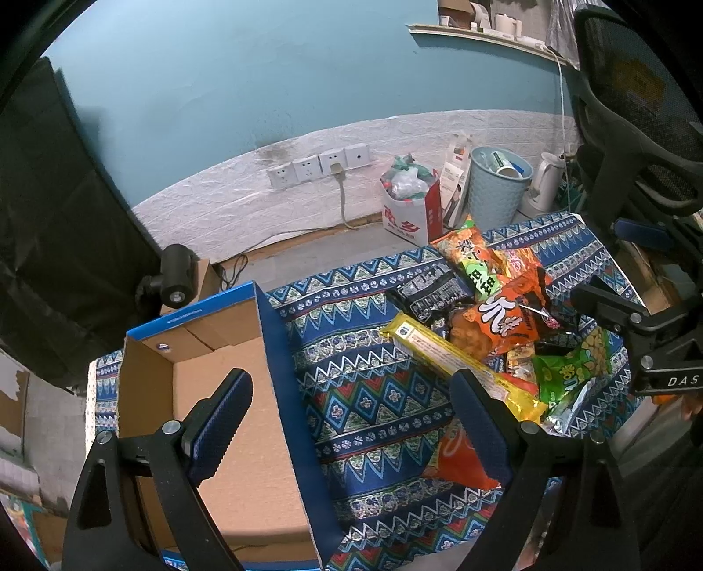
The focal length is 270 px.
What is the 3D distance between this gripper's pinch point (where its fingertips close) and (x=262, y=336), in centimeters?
15.3

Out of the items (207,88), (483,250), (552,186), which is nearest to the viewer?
(483,250)

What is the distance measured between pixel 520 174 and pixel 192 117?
1058 millimetres

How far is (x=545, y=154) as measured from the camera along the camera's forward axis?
0.821 m

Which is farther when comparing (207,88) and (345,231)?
(345,231)

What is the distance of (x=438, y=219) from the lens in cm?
86.0

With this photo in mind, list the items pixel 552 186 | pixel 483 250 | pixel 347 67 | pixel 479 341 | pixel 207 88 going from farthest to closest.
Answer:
pixel 552 186, pixel 347 67, pixel 207 88, pixel 483 250, pixel 479 341

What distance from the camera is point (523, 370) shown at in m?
0.281

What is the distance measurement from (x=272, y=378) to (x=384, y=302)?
0.209 m

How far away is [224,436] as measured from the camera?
7.9 centimetres

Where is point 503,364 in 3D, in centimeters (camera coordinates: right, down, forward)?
(20.9, 9.3, 31.6)

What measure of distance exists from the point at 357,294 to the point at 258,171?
615 millimetres

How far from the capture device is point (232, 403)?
89 mm

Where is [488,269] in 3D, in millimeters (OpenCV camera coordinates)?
(193, -36, 338)

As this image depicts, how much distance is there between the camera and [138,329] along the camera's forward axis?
0.291 metres

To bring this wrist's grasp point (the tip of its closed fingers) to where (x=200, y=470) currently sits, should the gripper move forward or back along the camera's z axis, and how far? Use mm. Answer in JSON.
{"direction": "back", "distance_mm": 70}

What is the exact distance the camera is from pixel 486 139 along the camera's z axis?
0.824 m

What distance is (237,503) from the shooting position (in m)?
0.247

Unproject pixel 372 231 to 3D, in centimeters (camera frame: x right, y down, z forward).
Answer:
(8.9, -24.6, 101.0)

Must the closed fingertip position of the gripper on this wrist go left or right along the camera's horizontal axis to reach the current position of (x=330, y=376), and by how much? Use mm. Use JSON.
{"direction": "left", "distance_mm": 24}

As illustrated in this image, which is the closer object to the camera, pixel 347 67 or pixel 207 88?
pixel 207 88

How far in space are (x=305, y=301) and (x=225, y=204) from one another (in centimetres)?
63.6

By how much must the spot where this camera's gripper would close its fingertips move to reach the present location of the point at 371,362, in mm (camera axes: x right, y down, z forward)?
(29, 50, 204)

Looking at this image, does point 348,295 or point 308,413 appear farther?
point 348,295

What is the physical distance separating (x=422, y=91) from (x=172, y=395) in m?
1.009

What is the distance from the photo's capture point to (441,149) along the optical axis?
0.836 metres

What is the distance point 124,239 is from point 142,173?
0.726 ft
